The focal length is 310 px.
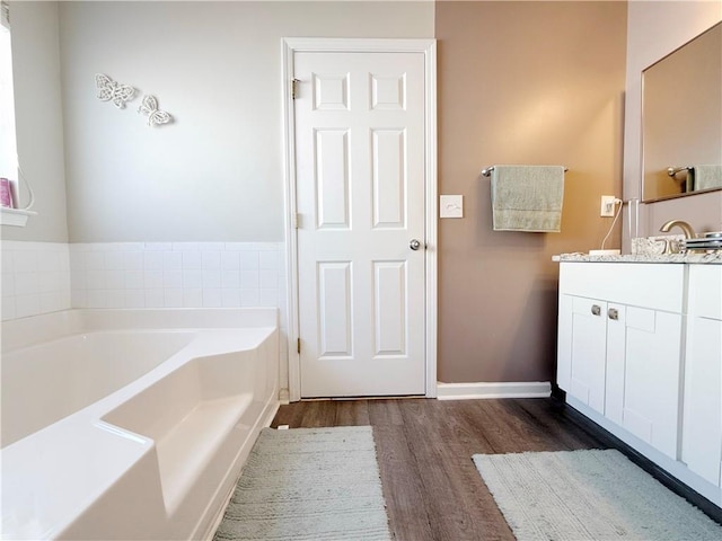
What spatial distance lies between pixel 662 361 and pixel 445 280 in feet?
3.18

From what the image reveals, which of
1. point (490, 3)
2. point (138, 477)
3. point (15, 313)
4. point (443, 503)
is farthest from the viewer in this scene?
point (490, 3)

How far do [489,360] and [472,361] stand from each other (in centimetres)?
10

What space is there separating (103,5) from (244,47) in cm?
77

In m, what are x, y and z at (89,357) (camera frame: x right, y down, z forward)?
(-1.37, 0.44, 1.56)

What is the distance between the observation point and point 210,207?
176 centimetres

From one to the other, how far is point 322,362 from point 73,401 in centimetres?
116

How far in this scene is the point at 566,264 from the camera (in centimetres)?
159

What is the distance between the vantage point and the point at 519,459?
127cm

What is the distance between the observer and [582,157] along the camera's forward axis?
5.98 feet

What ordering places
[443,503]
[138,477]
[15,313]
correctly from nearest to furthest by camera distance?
[138,477] < [443,503] < [15,313]

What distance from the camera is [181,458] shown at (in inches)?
37.1

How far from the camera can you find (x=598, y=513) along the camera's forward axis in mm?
1014

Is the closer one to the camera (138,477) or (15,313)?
(138,477)

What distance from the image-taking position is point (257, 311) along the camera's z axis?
1.78 meters

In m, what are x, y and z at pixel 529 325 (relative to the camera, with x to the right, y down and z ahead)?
(1.01, 0.33, 1.86)

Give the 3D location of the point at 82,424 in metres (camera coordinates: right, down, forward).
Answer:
(-0.64, 0.36, 0.72)

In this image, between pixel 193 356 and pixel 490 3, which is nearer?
pixel 193 356

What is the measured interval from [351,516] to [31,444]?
864mm

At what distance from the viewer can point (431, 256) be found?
1804mm

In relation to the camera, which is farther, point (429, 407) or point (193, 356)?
point (429, 407)

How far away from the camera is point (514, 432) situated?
4.86 ft

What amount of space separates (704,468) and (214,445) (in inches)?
60.5
